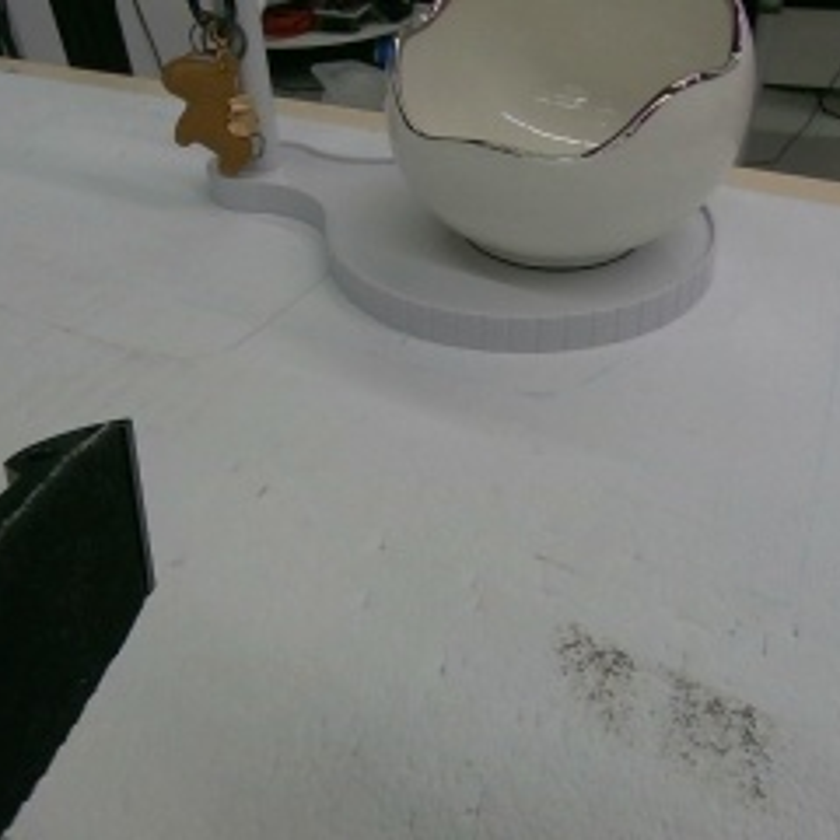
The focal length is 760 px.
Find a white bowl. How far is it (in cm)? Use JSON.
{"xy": [572, 103], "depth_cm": 32.5}
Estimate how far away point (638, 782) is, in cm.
16.0
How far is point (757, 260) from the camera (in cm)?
32.5
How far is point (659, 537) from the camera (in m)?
0.211
